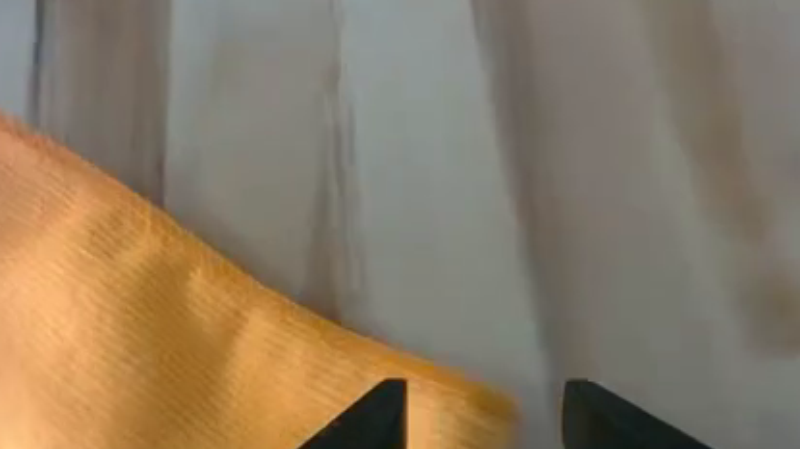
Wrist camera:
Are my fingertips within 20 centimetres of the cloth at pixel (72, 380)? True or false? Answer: True
